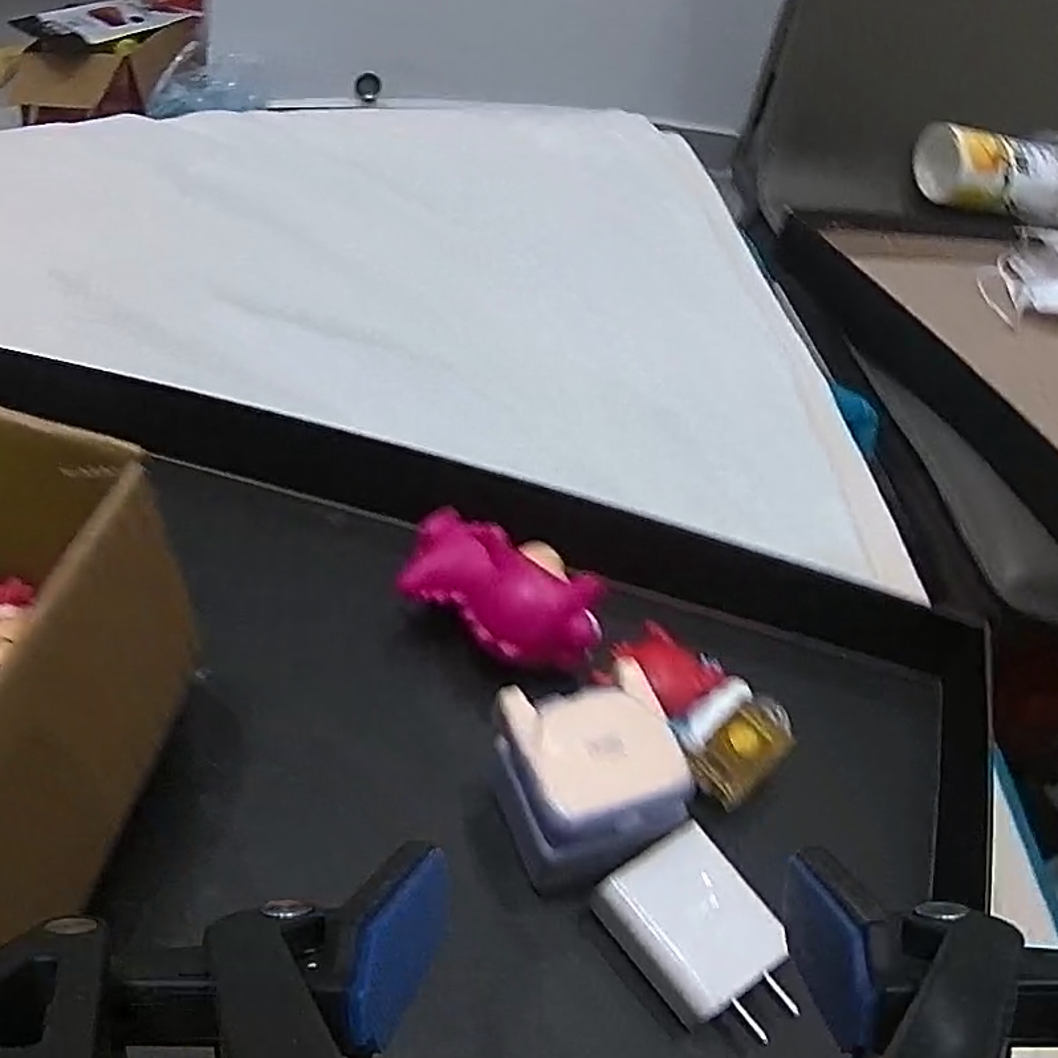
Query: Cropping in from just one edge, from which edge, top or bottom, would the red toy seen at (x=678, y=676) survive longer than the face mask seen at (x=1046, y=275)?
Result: top
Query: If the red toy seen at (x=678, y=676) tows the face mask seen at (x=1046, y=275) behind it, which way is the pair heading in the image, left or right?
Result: left
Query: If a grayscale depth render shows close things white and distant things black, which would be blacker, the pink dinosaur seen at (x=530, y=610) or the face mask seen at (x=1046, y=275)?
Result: the face mask
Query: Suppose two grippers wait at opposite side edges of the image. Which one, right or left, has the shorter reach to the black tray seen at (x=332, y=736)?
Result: left
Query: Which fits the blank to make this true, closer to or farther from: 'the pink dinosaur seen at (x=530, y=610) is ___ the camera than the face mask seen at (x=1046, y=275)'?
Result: closer to
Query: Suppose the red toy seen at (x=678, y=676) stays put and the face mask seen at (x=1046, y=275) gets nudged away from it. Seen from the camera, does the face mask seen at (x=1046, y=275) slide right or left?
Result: right
